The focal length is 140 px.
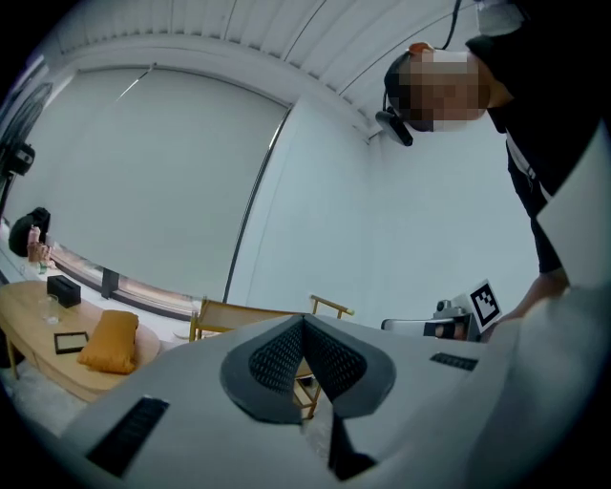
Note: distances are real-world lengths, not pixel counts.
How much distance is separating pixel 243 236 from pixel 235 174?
1.654 ft

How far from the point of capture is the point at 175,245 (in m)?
0.76

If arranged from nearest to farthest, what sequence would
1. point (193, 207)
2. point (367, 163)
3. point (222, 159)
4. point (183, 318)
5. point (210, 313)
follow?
point (210, 313) < point (183, 318) < point (193, 207) < point (222, 159) < point (367, 163)

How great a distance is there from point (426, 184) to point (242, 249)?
152.2 cm

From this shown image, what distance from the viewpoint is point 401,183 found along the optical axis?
3.812 feet

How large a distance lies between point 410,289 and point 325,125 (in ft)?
5.52

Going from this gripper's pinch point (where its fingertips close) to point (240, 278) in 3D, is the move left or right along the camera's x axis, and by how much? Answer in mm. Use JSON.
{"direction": "left", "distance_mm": 401}

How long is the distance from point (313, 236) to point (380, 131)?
1.72m

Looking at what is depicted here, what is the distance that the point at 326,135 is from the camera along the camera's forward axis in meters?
1.21

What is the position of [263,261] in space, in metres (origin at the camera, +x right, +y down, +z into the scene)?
(-0.266, 0.106, 0.889)

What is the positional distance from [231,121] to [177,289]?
139.4cm

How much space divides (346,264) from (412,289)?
0.56 m

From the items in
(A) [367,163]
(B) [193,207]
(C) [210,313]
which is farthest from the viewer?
(A) [367,163]

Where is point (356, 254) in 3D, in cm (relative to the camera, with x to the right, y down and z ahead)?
(46.3, 9.0, 125.2)

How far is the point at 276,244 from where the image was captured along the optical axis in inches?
36.78

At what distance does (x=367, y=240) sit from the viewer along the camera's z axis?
4.371 ft

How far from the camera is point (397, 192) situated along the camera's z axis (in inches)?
46.39

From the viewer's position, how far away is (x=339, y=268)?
1.16 meters

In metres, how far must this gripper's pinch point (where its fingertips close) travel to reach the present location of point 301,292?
0.93

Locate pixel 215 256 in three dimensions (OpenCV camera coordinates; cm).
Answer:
(-61.3, 8.1, 89.3)

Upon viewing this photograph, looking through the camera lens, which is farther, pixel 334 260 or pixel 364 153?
pixel 364 153

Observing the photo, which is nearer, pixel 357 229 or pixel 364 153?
pixel 357 229

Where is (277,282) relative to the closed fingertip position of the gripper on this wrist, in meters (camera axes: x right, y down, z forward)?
(-0.190, 0.195, 0.813)

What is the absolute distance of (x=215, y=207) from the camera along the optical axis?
0.91 metres

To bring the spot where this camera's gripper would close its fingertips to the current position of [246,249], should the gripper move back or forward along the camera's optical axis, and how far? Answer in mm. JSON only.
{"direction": "forward", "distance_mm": 737}

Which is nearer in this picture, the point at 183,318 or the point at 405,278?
the point at 183,318

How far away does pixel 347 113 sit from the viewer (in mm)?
1312
